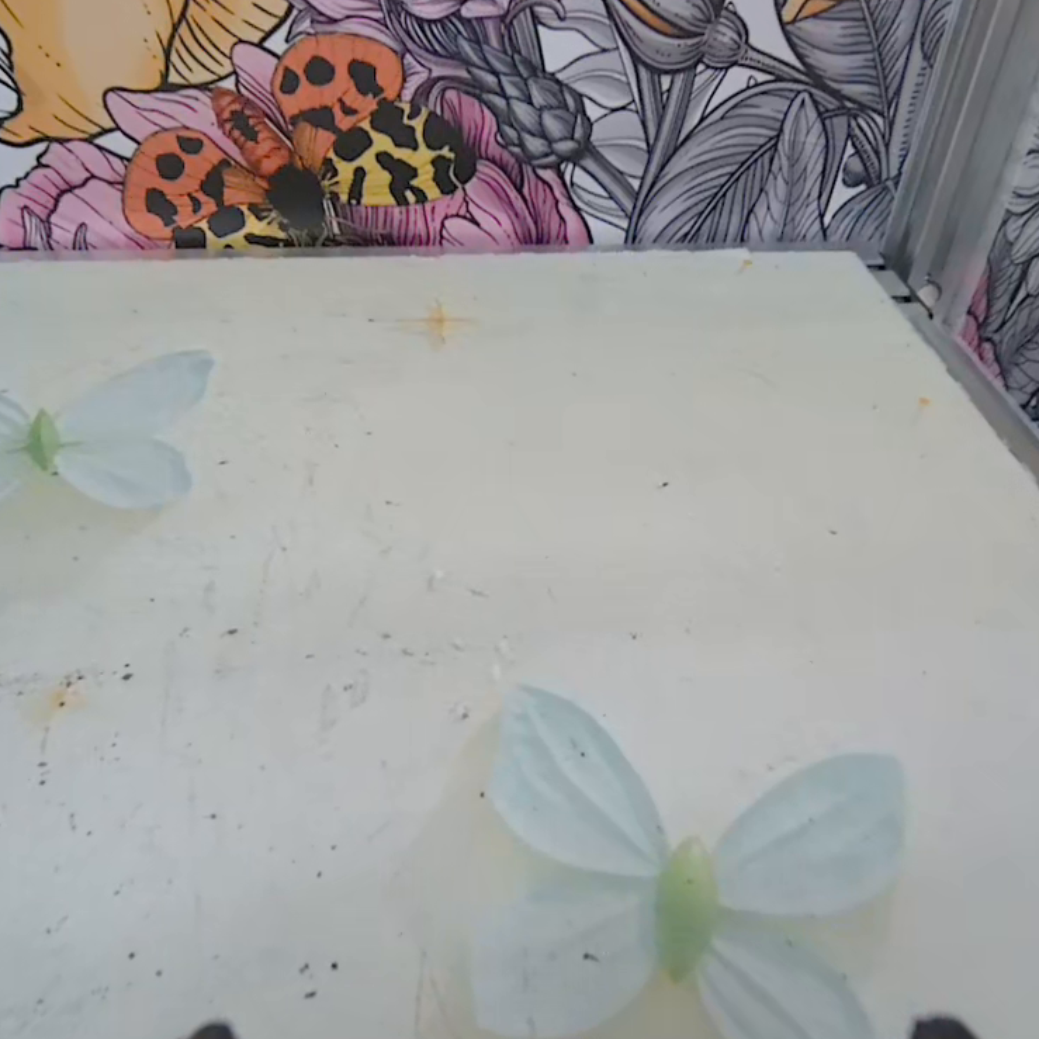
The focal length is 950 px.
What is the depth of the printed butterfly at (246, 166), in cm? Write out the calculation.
True size ≈ 13.4 cm
Edge pixels: (125, 214), (409, 104)
Apparent size = √((409 - 125)² + (214 - 104)²) = 305 px
Distance from the camera = focal length × true size / apparent size = 950 × 13.4 / 305 = 41.7 cm
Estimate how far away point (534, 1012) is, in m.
0.194
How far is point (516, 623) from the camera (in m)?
0.267
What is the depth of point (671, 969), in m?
0.202
